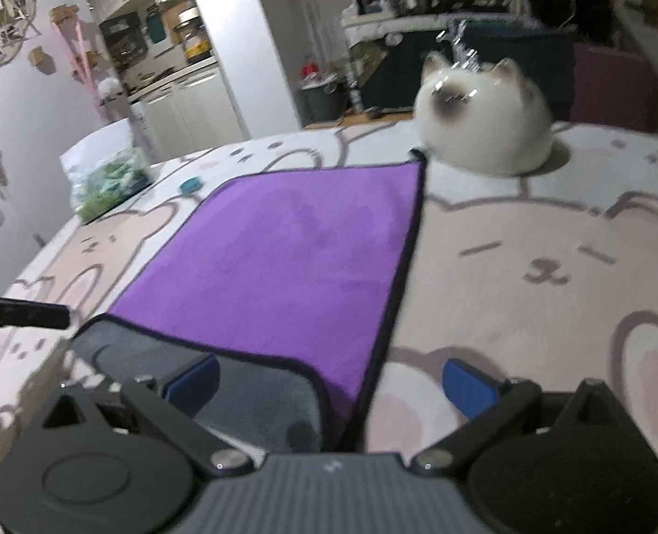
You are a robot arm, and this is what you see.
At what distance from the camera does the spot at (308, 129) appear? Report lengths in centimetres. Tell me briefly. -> It's roughly 213 centimeters from the lens.
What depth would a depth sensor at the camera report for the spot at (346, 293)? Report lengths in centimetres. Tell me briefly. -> 26 centimeters.
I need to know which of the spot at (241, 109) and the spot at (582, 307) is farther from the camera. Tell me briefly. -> The spot at (241, 109), it's more distant.
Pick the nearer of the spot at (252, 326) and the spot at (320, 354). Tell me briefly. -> The spot at (320, 354) is closer.
